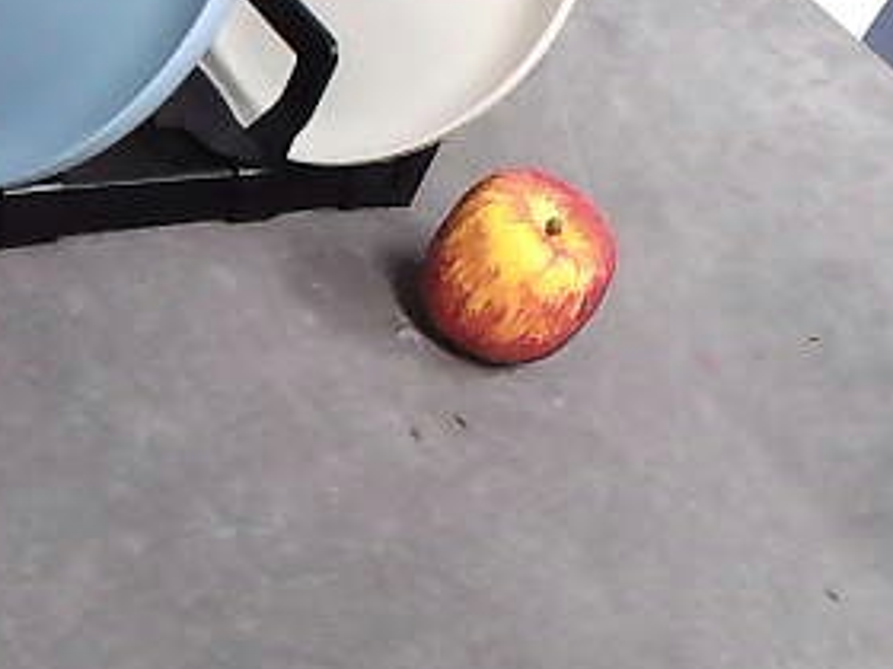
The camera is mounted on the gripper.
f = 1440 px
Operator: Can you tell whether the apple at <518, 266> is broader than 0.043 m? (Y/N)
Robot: Y
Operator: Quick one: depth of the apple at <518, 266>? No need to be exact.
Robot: I'd estimate 0.55 m.
